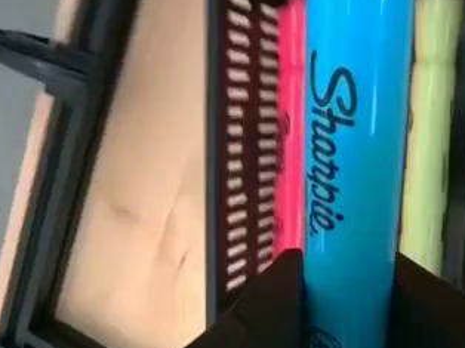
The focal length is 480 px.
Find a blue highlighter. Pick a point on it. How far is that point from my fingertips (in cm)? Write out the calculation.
Where the fingertips would meet: pixel (343, 275), depth ~ 11.0 cm
Blue highlighter: pixel (354, 129), depth ~ 7.1 cm
Forward = object depth - fingertip depth = 7.1 - 11.0 = -3.9 cm
Right of the fingertips ~ -0.2 cm
Down from the fingertips ~ -2.8 cm
Total distance = sqrt(forward**2 + right**2 + down**2) = sqrt((-3.9)**2 + (-0.2)**2 + (-2.8)**2) = 4.8 cm
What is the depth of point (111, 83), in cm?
23.7
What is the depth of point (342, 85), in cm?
6.9
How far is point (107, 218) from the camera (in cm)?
25.6
